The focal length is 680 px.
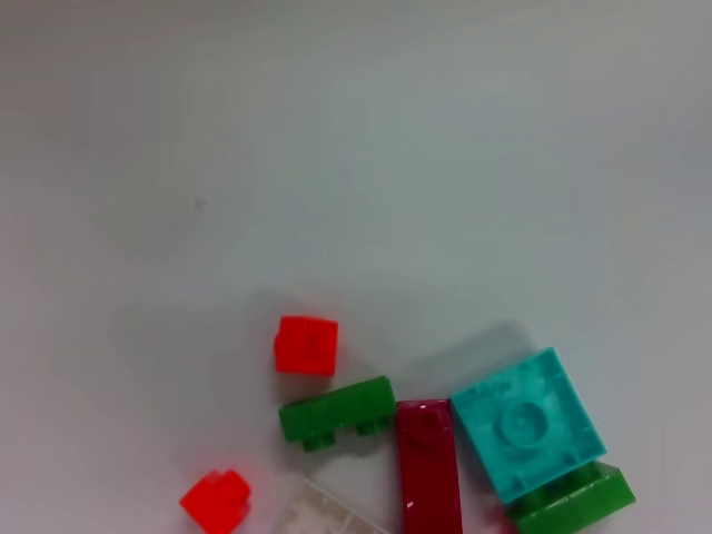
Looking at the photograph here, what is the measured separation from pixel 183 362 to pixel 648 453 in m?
0.136

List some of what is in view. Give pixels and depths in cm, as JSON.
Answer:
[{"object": "green block", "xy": [336, 411], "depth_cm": 18.3}, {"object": "teal block", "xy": [525, 423], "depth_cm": 18.7}]

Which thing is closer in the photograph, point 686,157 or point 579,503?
point 579,503

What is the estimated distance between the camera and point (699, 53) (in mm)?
211

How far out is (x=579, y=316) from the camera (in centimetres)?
20.1

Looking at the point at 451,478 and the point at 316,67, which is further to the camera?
the point at 316,67

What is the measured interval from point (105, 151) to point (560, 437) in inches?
6.17

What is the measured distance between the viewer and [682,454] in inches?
7.68

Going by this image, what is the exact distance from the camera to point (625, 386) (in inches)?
7.79

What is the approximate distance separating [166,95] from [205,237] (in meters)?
0.047

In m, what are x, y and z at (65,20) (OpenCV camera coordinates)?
(-0.089, -0.079, 0.215)

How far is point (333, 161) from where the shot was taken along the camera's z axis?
208mm

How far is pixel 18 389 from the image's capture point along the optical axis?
198 mm

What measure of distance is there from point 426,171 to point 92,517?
139 millimetres

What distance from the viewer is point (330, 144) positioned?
208mm

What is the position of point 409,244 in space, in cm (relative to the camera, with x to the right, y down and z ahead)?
(1.9, -0.8, 20.4)

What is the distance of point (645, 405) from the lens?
0.197 metres
